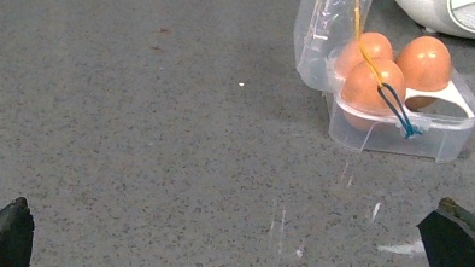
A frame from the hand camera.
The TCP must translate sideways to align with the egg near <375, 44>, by 13.4 cm right.
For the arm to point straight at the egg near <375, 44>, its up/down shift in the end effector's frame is 6.3 cm down.
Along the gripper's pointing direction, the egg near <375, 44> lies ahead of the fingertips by 25.7 cm.
